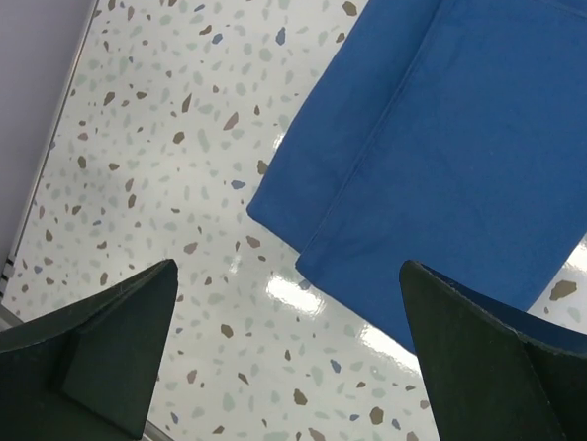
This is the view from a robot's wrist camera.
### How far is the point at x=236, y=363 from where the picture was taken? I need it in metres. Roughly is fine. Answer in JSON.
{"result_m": 0.47}

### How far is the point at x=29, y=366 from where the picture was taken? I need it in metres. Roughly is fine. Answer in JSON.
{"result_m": 0.07}

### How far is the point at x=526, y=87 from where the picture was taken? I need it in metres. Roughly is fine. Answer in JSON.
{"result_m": 0.30}

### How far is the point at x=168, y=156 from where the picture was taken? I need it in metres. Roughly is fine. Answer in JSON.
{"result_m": 0.52}

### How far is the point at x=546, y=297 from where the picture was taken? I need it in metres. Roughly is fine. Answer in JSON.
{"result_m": 0.36}

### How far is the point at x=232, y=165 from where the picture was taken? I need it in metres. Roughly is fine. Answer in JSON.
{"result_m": 0.48}

